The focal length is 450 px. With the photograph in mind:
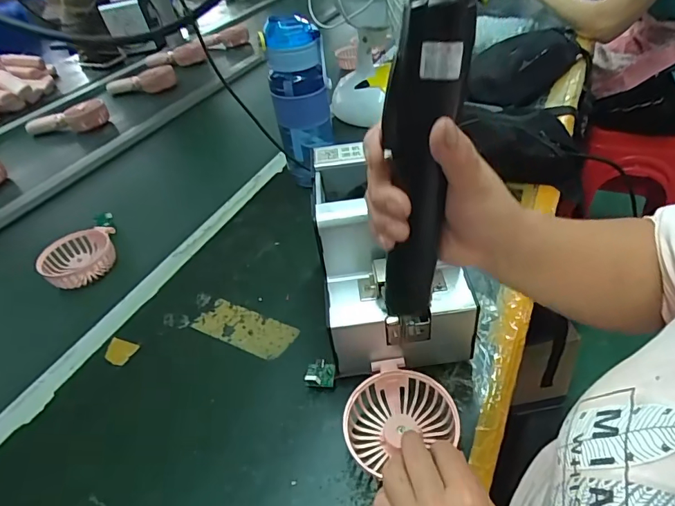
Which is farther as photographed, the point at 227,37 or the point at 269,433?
the point at 227,37

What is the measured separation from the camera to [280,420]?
0.397 metres

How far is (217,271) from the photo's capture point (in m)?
0.535

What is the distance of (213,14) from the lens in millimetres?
1718

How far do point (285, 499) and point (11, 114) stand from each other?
44.54 inches

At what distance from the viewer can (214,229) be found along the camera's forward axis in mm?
617

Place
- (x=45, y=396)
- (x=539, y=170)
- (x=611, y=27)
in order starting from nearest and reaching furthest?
(x=45, y=396), (x=539, y=170), (x=611, y=27)

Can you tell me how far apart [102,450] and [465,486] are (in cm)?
30.6

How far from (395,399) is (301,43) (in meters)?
0.405

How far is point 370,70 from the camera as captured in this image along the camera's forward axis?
30.26 inches

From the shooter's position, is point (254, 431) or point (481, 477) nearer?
point (481, 477)

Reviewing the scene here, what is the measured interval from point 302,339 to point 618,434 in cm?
28.7

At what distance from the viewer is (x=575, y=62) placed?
0.852 metres

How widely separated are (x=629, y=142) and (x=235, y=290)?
1.116 meters

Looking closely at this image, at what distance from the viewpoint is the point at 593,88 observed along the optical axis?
105.2cm

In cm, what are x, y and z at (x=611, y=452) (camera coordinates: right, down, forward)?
(15.0, 10.9, 23.8)

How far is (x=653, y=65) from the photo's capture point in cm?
100.2

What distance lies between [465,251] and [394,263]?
0.154 feet

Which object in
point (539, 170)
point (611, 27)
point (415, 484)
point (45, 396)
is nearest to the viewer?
point (415, 484)

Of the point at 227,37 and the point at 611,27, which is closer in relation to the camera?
the point at 611,27

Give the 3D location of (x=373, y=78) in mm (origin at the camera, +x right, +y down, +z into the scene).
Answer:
(61, -289, 741)

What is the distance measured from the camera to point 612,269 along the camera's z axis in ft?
1.059

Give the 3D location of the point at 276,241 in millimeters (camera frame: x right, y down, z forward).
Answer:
(-75, -14, 566)
